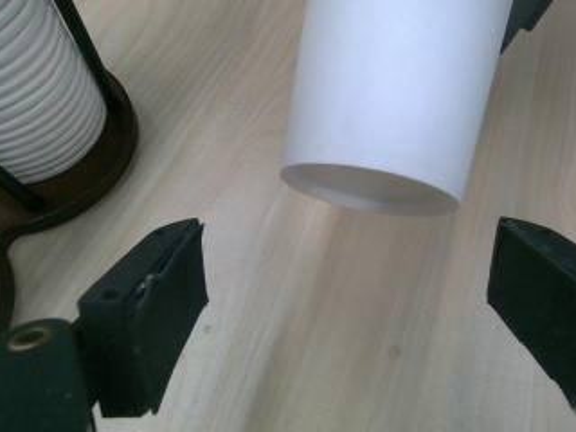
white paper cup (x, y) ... x=396, y=99
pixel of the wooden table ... x=306, y=344
